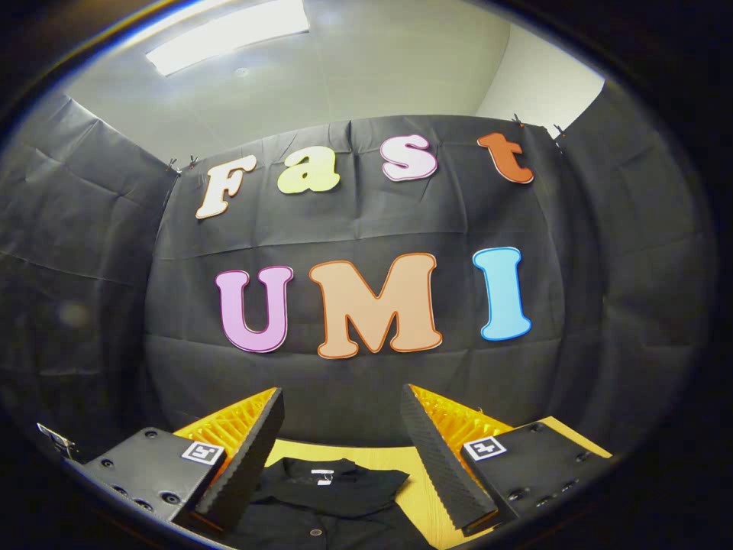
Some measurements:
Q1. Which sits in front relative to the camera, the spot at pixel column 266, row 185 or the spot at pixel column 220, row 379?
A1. The spot at pixel column 220, row 379 is closest.

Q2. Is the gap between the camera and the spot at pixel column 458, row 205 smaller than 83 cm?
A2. yes

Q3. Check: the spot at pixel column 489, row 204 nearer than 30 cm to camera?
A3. no

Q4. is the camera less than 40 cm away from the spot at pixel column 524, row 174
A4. no

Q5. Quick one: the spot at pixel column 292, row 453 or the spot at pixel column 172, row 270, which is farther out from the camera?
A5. The spot at pixel column 172, row 270, I'd say.

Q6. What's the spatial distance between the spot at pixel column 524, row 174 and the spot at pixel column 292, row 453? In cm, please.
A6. ~105.1 cm

